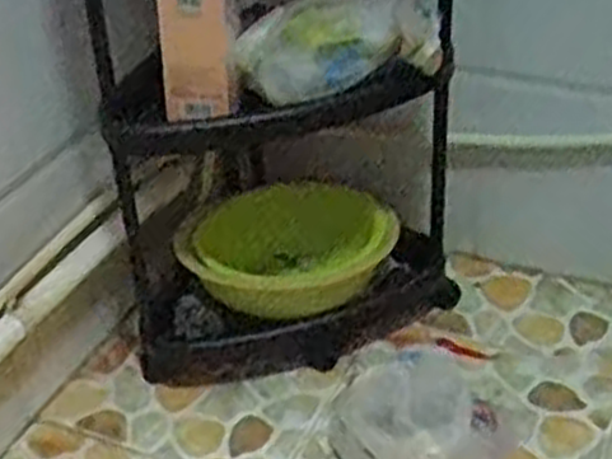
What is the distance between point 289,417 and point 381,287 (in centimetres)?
21.2

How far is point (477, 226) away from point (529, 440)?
289 millimetres

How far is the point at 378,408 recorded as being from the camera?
104.6cm

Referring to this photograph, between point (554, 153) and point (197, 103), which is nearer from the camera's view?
point (197, 103)

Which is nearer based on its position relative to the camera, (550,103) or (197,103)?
(197,103)

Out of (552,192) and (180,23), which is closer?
(180,23)

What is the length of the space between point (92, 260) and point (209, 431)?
22.8 cm

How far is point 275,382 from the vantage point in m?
1.177

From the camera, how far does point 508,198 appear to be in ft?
3.935

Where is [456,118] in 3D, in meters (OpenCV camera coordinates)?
(0.171, -0.126, 1.162)

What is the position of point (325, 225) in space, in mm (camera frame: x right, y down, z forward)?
(21, -4, 1142)

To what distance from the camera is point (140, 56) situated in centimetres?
93.9

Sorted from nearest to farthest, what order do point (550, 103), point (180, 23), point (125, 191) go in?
point (180, 23)
point (125, 191)
point (550, 103)

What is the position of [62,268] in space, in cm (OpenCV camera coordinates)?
(-25.2, 4.1, 105.7)

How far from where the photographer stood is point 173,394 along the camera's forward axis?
45.86 inches

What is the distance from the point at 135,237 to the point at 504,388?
1.409ft

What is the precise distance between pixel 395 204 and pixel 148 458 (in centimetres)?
39.7

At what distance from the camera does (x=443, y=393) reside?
1060 millimetres

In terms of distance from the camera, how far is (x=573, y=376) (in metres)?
1.125

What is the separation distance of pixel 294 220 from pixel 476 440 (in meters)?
0.313

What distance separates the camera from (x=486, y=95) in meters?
1.201

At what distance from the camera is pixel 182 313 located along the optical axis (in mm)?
1154

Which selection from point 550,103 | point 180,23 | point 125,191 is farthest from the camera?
point 550,103
